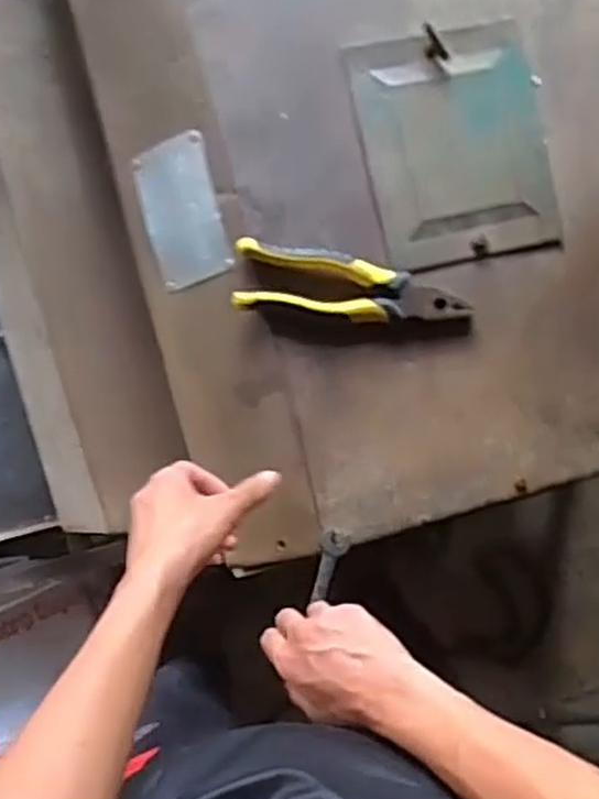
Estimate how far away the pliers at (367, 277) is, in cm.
65.3
